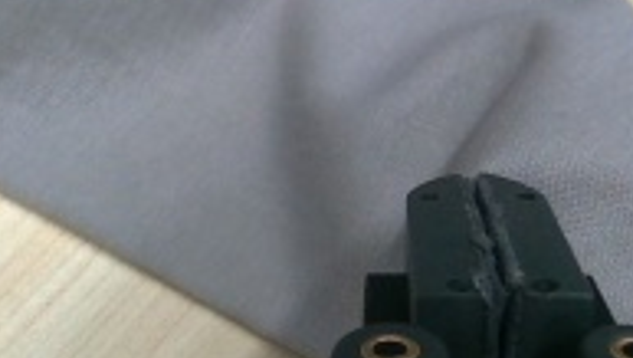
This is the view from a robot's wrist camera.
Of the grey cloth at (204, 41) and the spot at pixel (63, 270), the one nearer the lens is the spot at pixel (63, 270).
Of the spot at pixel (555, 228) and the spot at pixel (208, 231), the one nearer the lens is the spot at pixel (555, 228).
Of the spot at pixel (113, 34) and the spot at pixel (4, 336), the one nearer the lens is the spot at pixel (4, 336).
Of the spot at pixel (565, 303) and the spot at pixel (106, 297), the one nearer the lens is the spot at pixel (565, 303).
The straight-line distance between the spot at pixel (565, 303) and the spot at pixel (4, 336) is 0.10 m.
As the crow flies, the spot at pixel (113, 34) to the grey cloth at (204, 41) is 0.02 m.
